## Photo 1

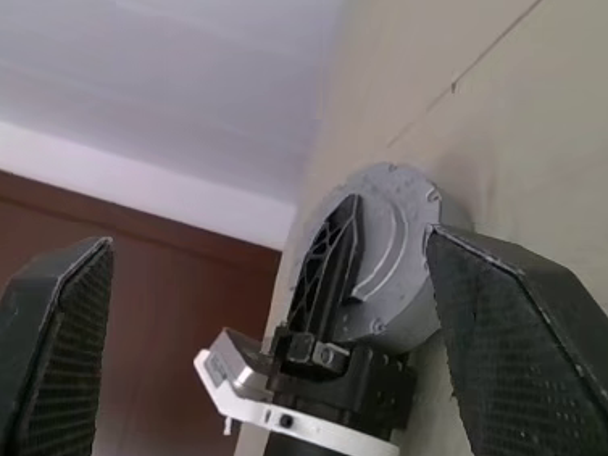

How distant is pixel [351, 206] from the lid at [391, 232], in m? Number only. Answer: 0.025
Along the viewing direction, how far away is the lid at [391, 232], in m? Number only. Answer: 0.274
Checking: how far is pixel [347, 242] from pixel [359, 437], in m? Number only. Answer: 0.079
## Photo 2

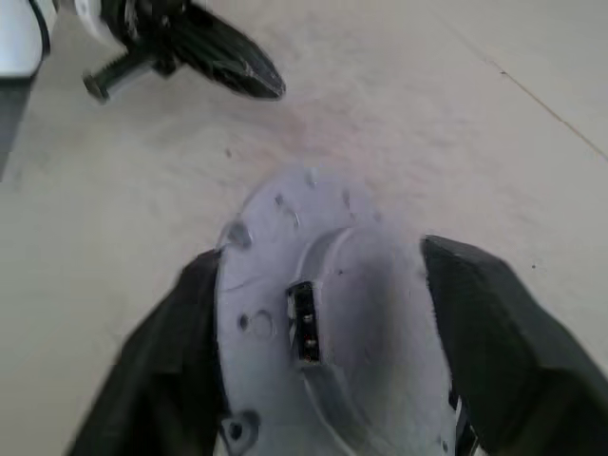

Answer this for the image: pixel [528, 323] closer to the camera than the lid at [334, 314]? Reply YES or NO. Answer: YES
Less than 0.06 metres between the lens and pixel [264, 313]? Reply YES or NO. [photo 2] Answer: NO
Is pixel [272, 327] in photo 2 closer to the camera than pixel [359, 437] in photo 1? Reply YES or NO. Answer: YES
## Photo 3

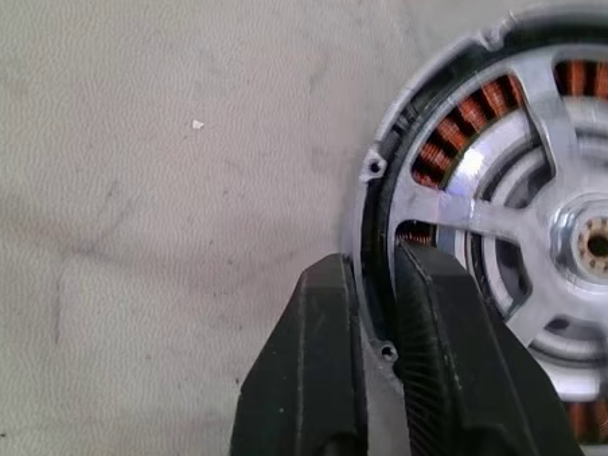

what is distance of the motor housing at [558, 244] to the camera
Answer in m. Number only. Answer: 0.100
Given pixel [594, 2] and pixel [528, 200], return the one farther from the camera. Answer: pixel [594, 2]
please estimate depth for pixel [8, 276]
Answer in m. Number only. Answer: 0.099
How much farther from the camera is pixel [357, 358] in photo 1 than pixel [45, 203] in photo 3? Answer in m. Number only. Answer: 0.164
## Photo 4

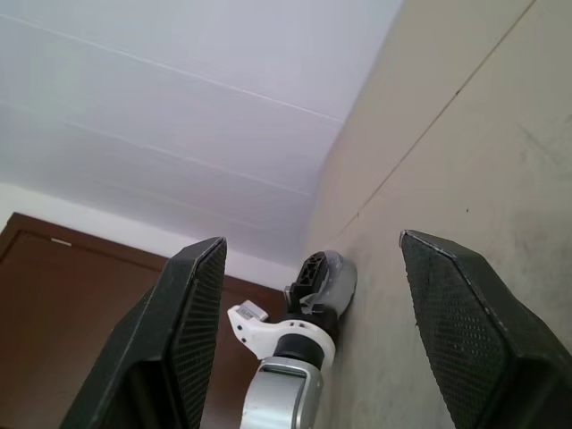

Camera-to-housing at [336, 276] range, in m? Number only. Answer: 0.383
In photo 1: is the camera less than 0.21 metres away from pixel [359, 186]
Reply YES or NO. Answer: NO
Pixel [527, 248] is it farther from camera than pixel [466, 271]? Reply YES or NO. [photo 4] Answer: YES
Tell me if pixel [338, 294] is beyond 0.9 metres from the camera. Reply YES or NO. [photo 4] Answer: NO
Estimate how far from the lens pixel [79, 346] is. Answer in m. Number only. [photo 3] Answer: 0.101
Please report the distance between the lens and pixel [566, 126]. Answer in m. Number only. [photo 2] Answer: 0.279
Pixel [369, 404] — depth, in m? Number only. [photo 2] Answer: 0.080
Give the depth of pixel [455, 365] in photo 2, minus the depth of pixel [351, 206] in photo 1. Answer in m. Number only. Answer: -0.208
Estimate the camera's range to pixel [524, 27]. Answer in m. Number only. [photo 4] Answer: 0.213
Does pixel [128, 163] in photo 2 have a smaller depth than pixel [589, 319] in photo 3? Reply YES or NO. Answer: NO
